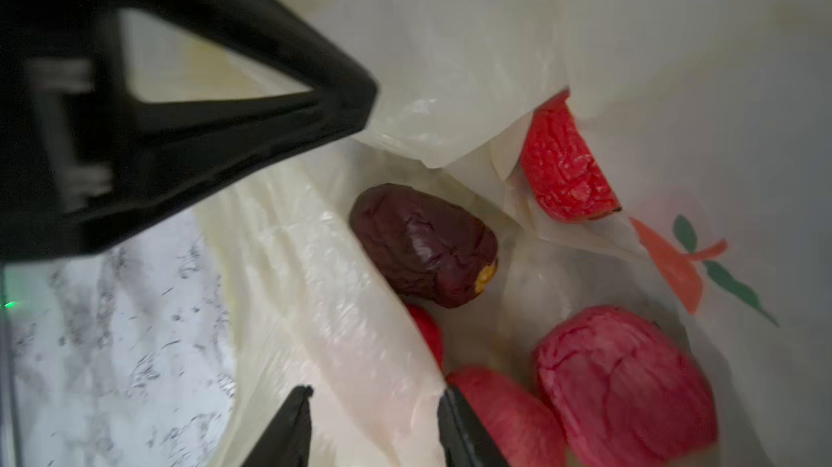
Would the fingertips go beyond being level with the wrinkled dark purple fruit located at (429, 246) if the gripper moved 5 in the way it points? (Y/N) Y.
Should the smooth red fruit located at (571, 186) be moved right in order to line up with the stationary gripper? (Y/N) N.
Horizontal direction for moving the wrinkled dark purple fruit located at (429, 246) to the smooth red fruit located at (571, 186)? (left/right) Right.
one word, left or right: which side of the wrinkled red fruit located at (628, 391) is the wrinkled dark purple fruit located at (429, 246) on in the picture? Left.
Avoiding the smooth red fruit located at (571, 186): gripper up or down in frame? Down.
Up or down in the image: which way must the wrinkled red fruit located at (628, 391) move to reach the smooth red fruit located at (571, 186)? Up.
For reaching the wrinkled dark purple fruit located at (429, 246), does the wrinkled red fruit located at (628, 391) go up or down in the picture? Up.
